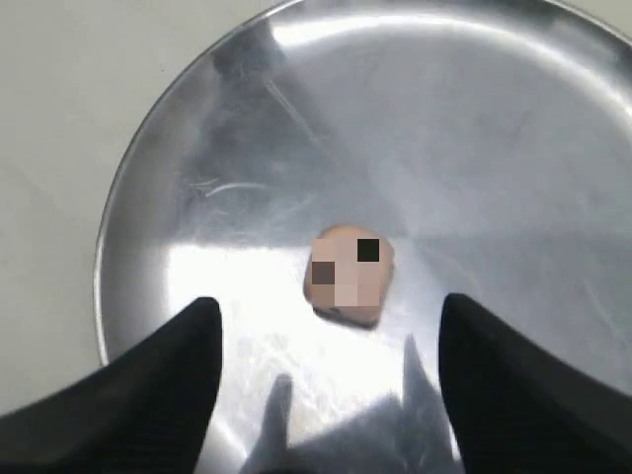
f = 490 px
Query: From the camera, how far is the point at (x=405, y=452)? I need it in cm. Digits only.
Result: 17.5
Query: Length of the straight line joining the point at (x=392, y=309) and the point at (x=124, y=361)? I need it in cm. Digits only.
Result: 13.0
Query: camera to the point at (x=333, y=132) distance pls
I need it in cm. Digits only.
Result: 22.9
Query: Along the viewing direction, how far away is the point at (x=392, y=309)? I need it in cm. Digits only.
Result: 19.6
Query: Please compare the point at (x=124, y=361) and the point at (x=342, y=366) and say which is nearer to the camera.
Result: point at (x=124, y=361)
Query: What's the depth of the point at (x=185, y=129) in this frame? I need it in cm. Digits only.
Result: 22.9
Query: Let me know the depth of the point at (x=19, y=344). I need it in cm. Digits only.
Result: 20.1
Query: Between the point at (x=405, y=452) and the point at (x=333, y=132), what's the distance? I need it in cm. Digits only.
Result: 13.7
